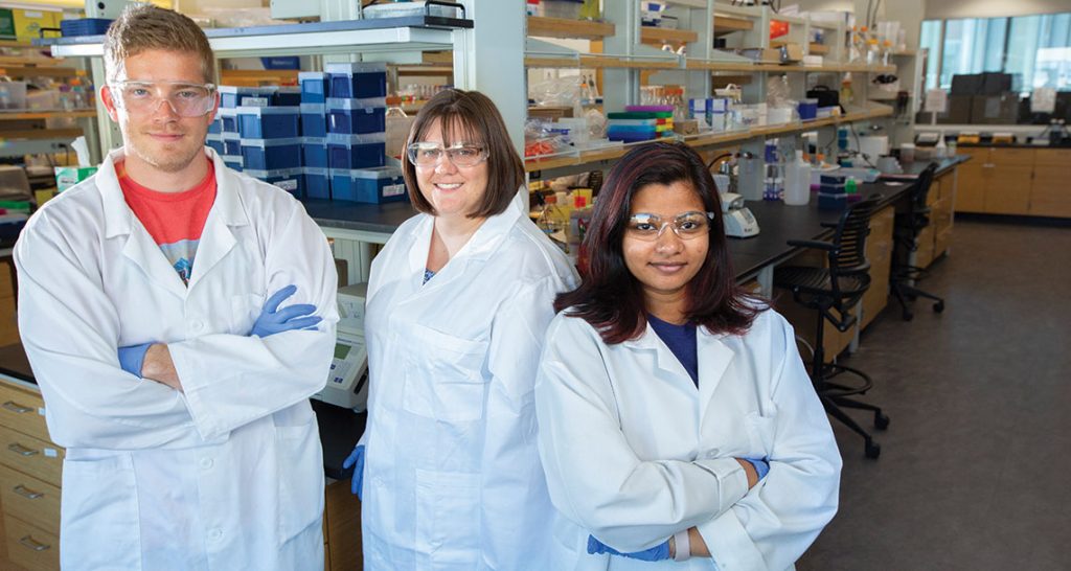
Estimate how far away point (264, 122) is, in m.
2.55
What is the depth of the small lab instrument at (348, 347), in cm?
215.2
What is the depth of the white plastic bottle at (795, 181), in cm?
487.1
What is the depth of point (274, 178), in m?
2.61
